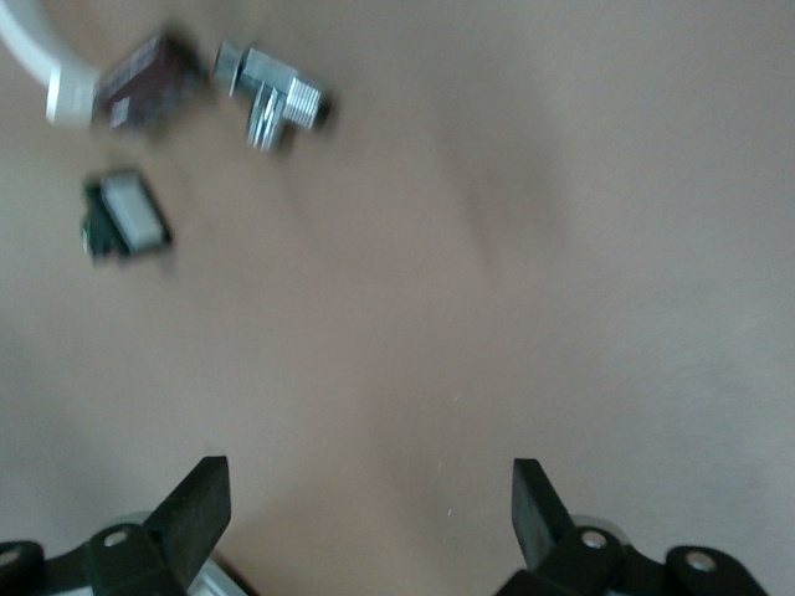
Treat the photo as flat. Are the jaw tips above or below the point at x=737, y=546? The jaw tips appear above the point at x=737, y=546 in the photo.
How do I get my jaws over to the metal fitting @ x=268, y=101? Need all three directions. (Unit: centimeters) For the jaws to reach the metal fitting @ x=268, y=101, they need to travel 5.6cm left, 15.6cm up and 8.7cm forward.
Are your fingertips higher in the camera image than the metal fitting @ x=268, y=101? No.
